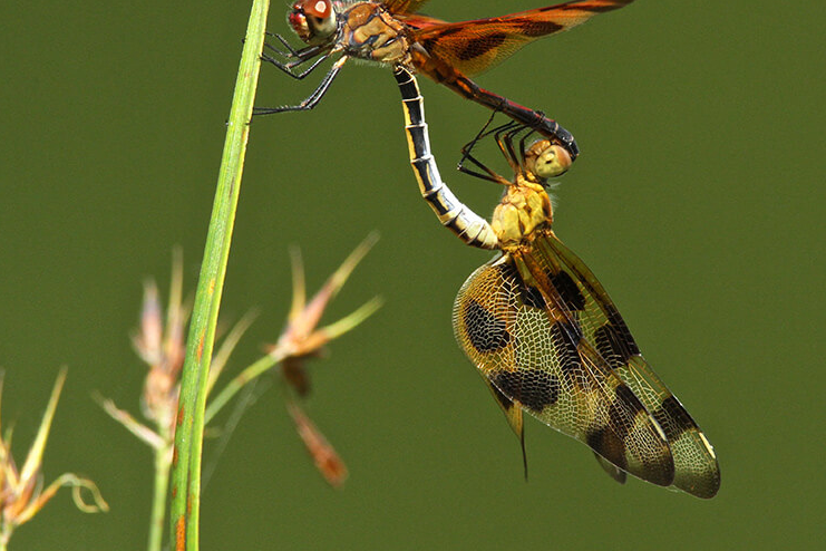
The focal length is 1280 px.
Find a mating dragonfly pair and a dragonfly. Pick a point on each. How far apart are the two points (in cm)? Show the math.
Mating dragonfly pair: at (534, 272), depth ≈ 13.7 cm
Dragonfly: at (556, 321), depth ≈ 13.6 cm
Offset in the image plane ≈ 0.6 cm
Depth offset = 13.7 - 13.6 = 0.1 cm
Straight-line distance = sqrt(offset in the image plane^2 + depth offset^2) = sqrt(0.6^2 + 0.1^2) = 0.6 cm
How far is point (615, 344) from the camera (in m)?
0.135
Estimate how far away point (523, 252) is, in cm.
13.7
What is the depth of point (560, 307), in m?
0.136
